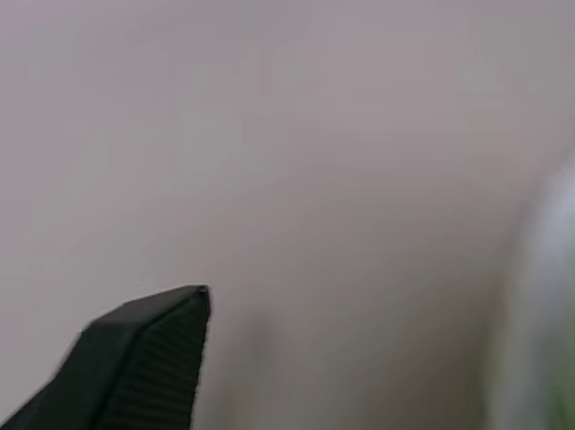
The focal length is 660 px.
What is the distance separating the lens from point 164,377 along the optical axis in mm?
81

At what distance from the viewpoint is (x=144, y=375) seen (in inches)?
2.95

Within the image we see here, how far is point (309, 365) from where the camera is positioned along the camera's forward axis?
0.374 ft

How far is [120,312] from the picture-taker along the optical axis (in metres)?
0.084

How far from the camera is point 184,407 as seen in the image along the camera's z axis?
90 mm

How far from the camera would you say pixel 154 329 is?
79 millimetres

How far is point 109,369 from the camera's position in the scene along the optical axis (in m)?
0.070

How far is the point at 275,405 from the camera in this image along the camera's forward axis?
111mm

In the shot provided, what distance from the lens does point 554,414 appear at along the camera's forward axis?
98mm
